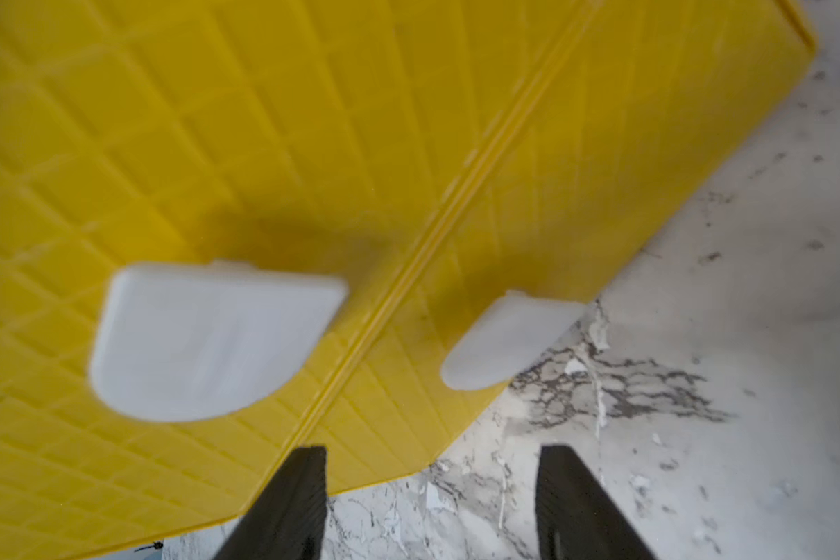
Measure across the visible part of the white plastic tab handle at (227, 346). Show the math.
Actual size ~ 3.4 cm
Opposite edges: (99, 329), (307, 358)
Size in the image = sqrt((307 - 99)**2 + (358 - 329)**2) = 210 px
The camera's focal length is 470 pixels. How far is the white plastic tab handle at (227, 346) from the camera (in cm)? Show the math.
Depth = focal length * actual size / size in the image = 470 * 3.4 / 210 = 7.6 cm
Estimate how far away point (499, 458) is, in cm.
17.0
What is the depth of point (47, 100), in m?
0.051
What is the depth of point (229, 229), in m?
0.072
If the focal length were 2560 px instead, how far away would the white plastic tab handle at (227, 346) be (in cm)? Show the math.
Depth = focal length * actual size / size in the image = 2560 * 3.4 / 210 = 41.4 cm
